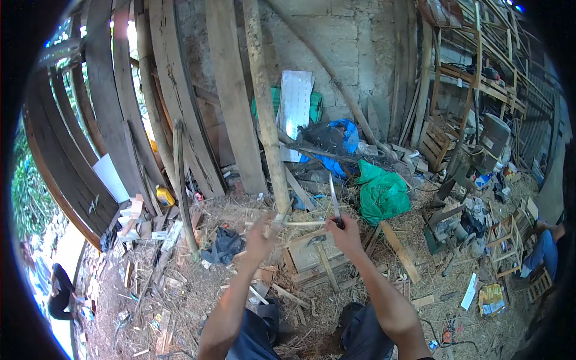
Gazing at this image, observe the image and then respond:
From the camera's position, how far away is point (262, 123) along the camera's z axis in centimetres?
86.4

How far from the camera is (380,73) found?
1208 millimetres

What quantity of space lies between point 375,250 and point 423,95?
1245 mm

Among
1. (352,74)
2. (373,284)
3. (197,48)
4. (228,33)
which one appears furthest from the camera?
(352,74)

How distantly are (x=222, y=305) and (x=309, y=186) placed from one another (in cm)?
87.1

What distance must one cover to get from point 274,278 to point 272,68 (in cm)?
136.3

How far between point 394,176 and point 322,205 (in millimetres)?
460

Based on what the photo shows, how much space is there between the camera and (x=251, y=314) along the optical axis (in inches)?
13.98

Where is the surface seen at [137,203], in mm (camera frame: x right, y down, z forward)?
(-1208, 136, 1026)

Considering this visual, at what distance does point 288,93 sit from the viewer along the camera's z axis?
47.32 inches

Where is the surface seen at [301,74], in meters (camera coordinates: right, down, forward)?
(0.050, -0.798, 1.162)

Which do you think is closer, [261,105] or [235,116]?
[261,105]

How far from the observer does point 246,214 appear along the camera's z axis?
45.20 inches

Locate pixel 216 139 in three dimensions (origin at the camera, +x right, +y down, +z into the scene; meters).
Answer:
(-0.672, -0.388, 1.441)

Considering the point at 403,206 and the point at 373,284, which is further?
the point at 403,206

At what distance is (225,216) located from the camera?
1140 mm

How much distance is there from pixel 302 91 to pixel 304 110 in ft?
0.49

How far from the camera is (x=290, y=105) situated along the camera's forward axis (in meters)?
1.23

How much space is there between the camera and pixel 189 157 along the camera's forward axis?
1.14m

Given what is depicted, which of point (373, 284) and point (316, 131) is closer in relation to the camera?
point (373, 284)

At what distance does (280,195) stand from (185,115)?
2.501 feet

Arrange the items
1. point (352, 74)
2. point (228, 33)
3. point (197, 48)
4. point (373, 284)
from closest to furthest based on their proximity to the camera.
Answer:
point (373, 284) → point (228, 33) → point (197, 48) → point (352, 74)

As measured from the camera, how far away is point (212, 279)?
83.6 centimetres
